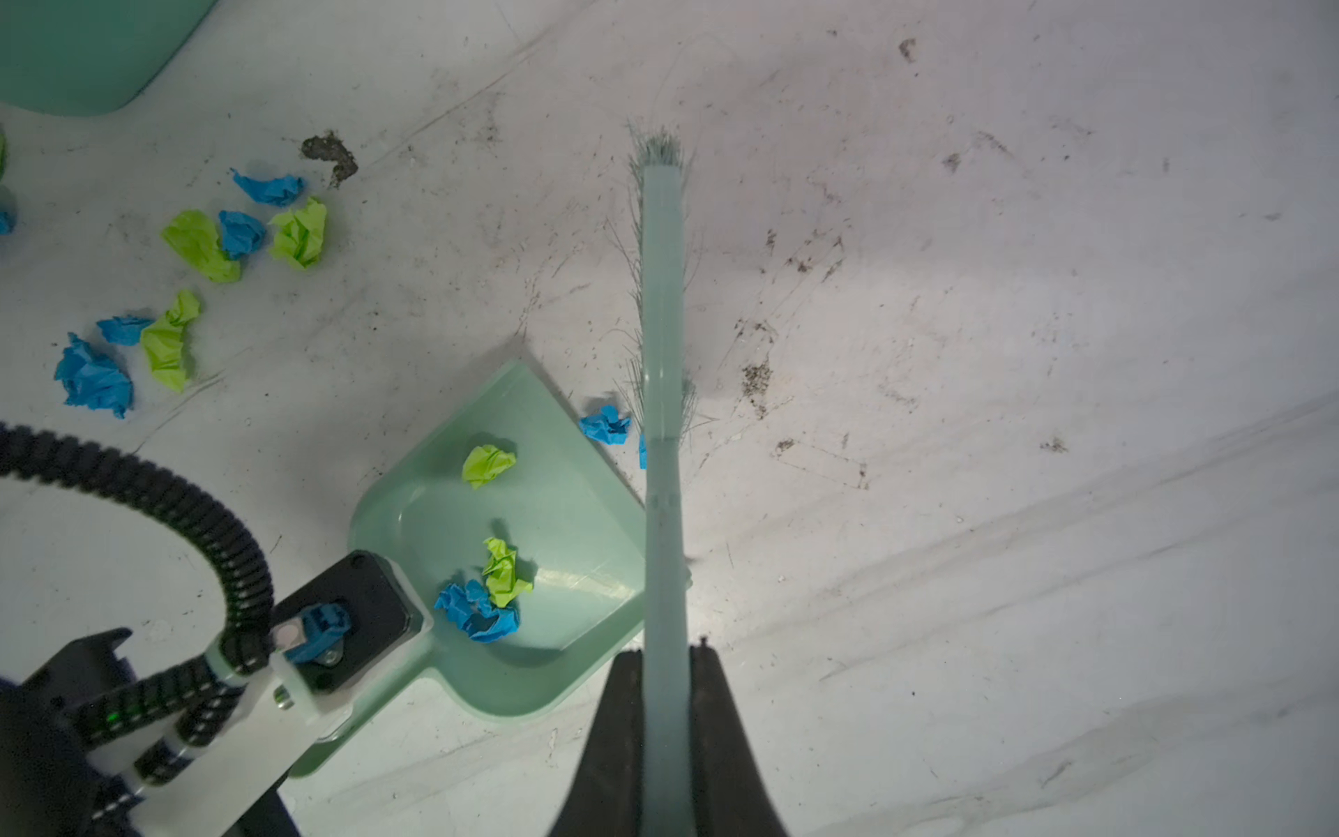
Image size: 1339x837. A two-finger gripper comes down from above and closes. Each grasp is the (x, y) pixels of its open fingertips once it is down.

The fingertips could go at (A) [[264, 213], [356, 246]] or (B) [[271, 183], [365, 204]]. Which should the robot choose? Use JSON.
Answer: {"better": "A", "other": "slips"}

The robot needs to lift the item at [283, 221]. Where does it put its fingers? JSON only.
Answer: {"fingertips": [[270, 242], [349, 234]]}

